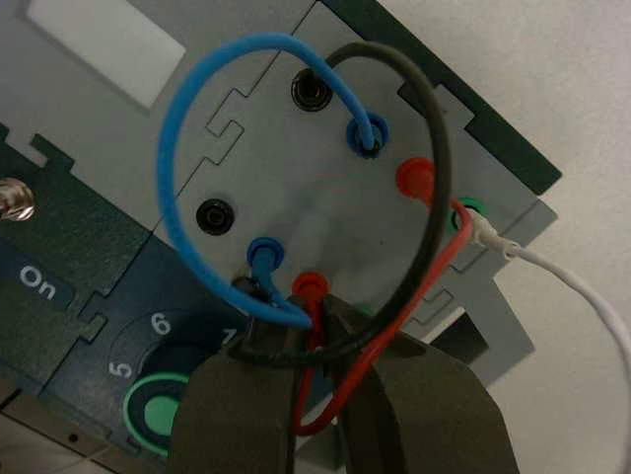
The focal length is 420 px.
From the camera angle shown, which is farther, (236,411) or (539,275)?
(539,275)

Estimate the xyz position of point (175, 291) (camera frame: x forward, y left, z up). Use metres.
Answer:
(0.165, 0.056, -0.022)

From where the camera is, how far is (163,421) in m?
0.16

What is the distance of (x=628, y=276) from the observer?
25.4 centimetres

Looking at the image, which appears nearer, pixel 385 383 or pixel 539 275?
pixel 385 383

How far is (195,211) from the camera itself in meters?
0.15

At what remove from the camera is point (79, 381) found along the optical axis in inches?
7.19

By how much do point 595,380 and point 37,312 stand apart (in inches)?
12.73

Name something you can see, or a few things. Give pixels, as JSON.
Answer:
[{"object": "blue wire", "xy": [170, 148]}, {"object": "black wire", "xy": [436, 127]}, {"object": "white wire", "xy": [603, 317]}, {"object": "red wire", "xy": [307, 428]}]

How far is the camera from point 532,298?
26.1 cm

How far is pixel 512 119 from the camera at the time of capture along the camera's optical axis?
0.736 ft

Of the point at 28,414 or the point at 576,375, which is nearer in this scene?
the point at 576,375

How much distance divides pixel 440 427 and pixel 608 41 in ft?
0.73

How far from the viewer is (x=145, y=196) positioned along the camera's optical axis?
151mm

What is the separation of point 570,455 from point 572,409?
0.04 meters

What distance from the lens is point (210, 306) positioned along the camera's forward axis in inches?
6.57

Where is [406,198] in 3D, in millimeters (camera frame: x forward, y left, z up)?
(149, -32, 13)

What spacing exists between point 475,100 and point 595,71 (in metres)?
0.12
